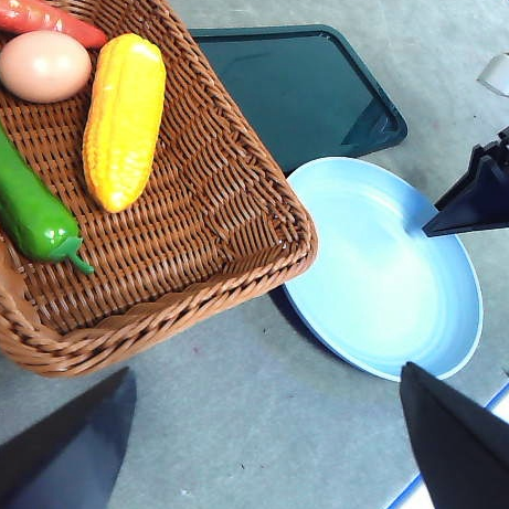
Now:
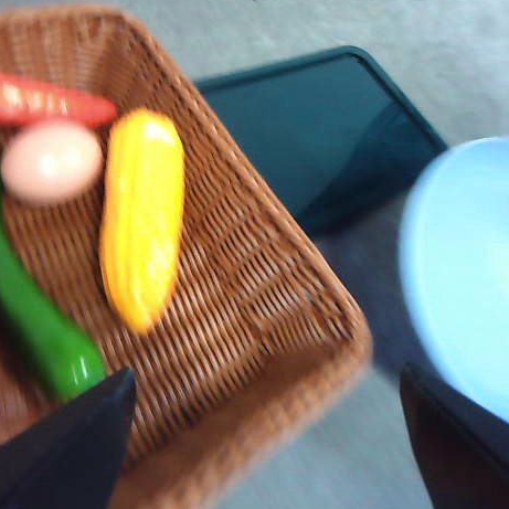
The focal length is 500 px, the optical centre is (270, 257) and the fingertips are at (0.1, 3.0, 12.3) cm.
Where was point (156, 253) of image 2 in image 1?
[134, 147]
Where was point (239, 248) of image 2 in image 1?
[209, 165]
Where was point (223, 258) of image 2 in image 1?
[193, 174]
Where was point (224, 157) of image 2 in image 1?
[202, 81]
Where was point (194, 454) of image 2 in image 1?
[155, 309]
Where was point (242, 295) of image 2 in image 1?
[208, 207]
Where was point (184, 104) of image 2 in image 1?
[170, 32]
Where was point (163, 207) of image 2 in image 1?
[144, 112]
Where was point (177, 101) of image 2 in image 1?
[163, 29]
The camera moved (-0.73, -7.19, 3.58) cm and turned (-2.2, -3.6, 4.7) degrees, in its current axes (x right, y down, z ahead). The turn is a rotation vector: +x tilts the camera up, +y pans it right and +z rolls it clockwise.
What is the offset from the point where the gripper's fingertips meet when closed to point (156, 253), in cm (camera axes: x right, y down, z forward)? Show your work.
In image 1: (134, 147)
Lens distortion: small
With the camera's turn undone = (134, 147) rotated by (2.2, 3.6, -4.7) degrees = (157, 139)
Shift in y = 139 - 253 = -114 px
Pixels from centre = 139 - 257 = -118 px
Depth = (focal length * move down - pixels from centre * move ahead) / shift = (500 * (-7.19) - (-118) * 3.58) / (-114) = (-3595 - (-422.44)) / (-114) = -3172.56 / (-114) = 27.8 cm
Right of the camera = (x - centre x) * depth / focal length = (156 - 270) * 27.8 / 500 = -6.3 cm
Down from the camera = (y - centre y) * depth / focal length = (253 - 257) * 27.8 / 500 = -0.2 cm
Offset = (right, down, depth) - fingertips = (-6.3, -0.2, 27.8) - (0.1, 3.0, 12.3) = (-6.4, -3.2, 15.5) cm
Between the fingers? no
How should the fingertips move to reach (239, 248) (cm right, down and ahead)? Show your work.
In image 1: (209, 165)
Lens distortion: small
With the camera's turn undone = (209, 165) rotated by (2.2, 3.6, -4.7) degrees = (232, 150)
Shift in y = 150 - 248 = -98 px
Pixels from centre = 150 - 257 = -107 px
Depth = (focal length * move down - pixels from centre * move ahead) / shift = (500 * (-7.19) - (-107) * 3.58) / (-98) = (-3595 - (-383.06)) / (-98) = -3211.94 / (-98) = 32.8 cm
Right of the camera = (x - centre x) * depth / focal length = (239 - 270) * 32.8 / 500 = -2.0 cm
Down from the camera = (y - centre y) * depth / focal length = (248 - 257) * 32.8 / 500 = -0.6 cm
Offset = (right, down, depth) - fingertips = (-2.0, -0.6, 32.8) - (0.1, 3.0, 12.3) = (-2.1, -3.6, 20.5) cm
Between the fingers? no
